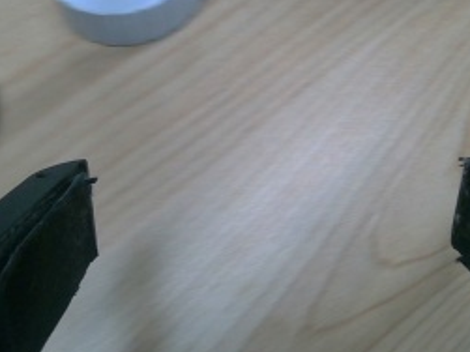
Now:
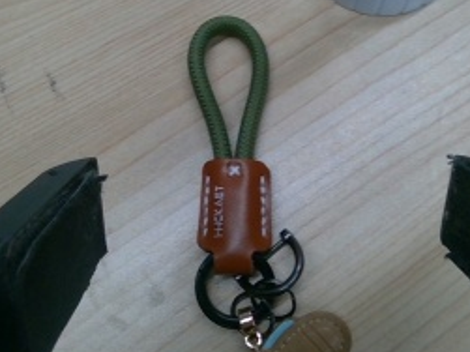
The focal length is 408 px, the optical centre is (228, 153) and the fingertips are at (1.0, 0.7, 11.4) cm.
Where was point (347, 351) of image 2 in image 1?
out of view
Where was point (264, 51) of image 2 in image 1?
out of view
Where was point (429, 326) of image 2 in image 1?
out of view
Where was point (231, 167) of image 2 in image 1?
out of view
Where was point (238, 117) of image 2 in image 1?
out of view
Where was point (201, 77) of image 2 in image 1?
out of view
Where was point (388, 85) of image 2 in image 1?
[129, 117]
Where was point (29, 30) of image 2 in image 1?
out of view
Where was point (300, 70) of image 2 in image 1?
[34, 111]
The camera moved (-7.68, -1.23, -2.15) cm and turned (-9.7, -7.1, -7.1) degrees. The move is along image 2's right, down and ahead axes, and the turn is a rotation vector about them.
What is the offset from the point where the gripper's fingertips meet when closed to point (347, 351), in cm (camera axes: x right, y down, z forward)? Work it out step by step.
Same point in image 1: out of view, so can't triangulate
Depth ≈ 12.8 cm
Right of the camera = (x − centre x) × depth ÷ focal length = (347 − 228) × 12.8 ÷ 408 = 3.7 cm
Down from the camera = (y − centre y) × depth ÷ focal length = (351 − 153) × 12.8 ÷ 408 = 6.2 cm
From the fingertips = (right, down, depth) − fingertips = (3.7, 6.2, 12.8) − (1.0, 0.7, 11.4) = (2.7, 5.5, 1.4) cm
Between the fingers? no
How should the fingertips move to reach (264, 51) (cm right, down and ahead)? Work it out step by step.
Same point in image 1: out of view, so can't triangulate
Depth ≈ 16.5 cm
Right of the camera = (x − centre x) × depth ÷ focal length = (264 − 228) × 16.5 ÷ 408 = 1.5 cm
Down from the camera = (y − centre y) × depth ÷ focal length = (51 − 153) × 16.5 ÷ 408 = -4.1 cm
From the fingertips = (right, down, depth) − fingertips = (1.5, -4.1, 16.5) − (1.0, 0.7, 11.4) = (0.5, -4.8, 5.1) cm
Between the fingers? no
